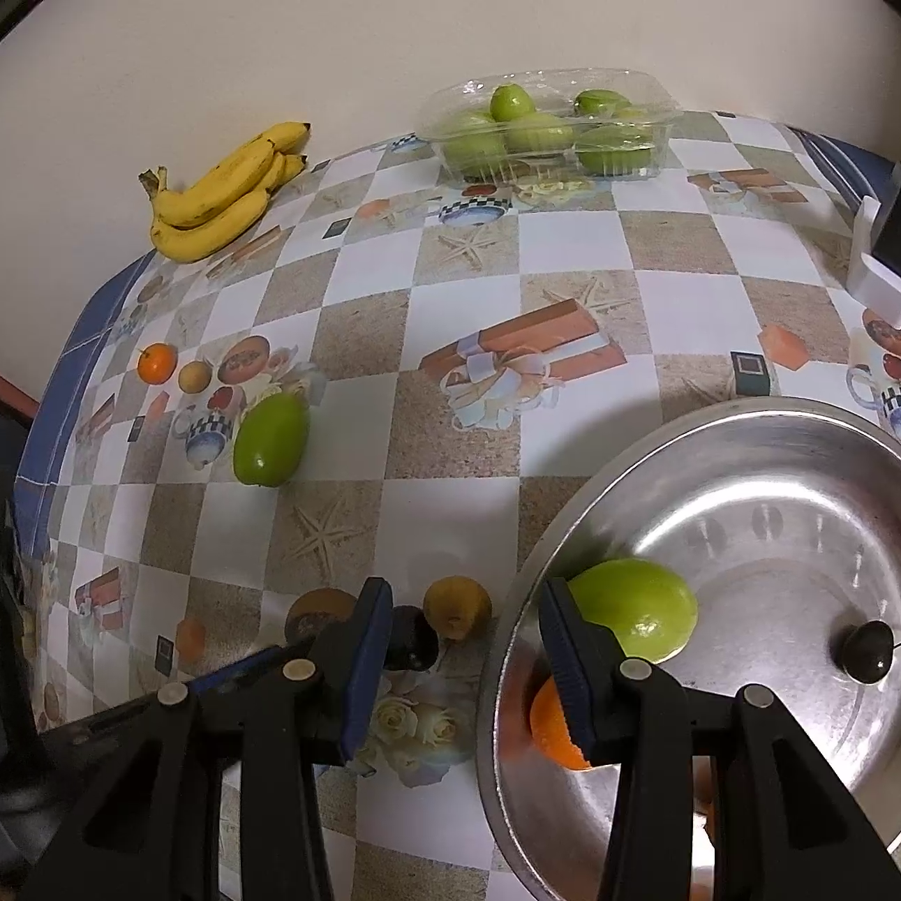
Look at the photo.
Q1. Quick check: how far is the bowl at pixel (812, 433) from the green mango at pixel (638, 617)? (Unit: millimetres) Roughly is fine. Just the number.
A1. 108

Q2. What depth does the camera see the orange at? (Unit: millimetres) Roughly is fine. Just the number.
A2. 124

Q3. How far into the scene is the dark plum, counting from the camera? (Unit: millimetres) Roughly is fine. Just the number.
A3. 158

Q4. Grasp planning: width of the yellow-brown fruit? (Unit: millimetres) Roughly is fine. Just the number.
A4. 26

